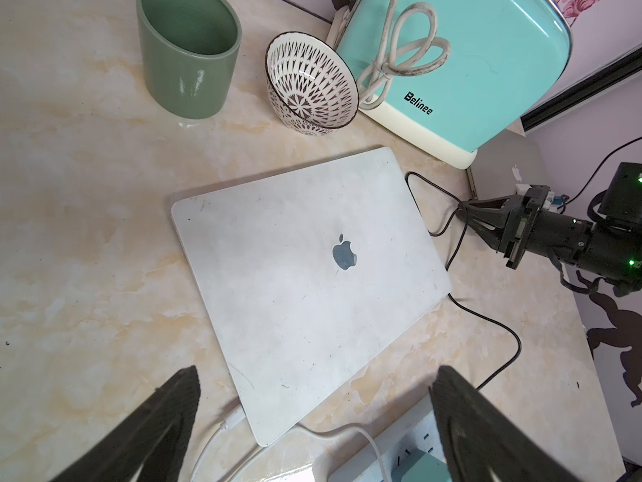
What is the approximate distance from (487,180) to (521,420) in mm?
365

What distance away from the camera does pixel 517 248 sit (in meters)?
0.38

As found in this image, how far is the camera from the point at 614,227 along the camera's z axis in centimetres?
32.7

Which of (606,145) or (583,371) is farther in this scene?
(606,145)

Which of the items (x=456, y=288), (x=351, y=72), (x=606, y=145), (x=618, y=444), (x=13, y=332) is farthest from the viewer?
(x=606, y=145)

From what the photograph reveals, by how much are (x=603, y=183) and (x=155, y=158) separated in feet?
2.84

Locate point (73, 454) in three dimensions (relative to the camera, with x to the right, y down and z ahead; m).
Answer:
(-0.165, 0.133, 0.177)

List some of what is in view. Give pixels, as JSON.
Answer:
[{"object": "white cable", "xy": [234, 417]}]

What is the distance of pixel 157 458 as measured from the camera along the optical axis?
0.08 meters

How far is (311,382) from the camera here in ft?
0.83

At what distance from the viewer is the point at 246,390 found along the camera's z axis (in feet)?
0.74

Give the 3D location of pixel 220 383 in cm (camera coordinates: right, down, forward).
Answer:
(-8.5, 11.2, 22.8)

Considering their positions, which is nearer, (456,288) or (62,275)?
(62,275)

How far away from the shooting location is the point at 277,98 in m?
0.26

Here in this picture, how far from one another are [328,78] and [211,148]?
0.545 feet

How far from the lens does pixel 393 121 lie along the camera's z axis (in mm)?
376

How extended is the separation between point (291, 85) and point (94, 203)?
236mm

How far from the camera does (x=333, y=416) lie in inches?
10.66
